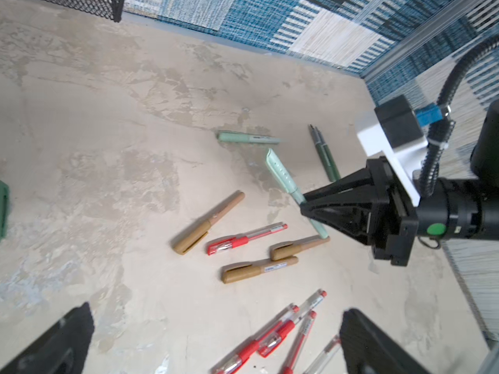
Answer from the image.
how much do we shift the wrist sideways to center the fingers on the pale green pen at x=275, y=165
Answer in a sentence.
Measured left/right from the fingertips, the pale green pen at x=275, y=165 sits 73 mm to the right.

From the camera, how far is the pale green pen at x=275, y=165? Answer in a sentence.
Looking through the camera, the pale green pen at x=275, y=165 is about 304 mm away.

State the distance between the gripper fingertips and the red pen at x=236, y=241. Answer in a sentence.
From the fingertips, the distance to the red pen at x=236, y=241 comes to 268 mm.

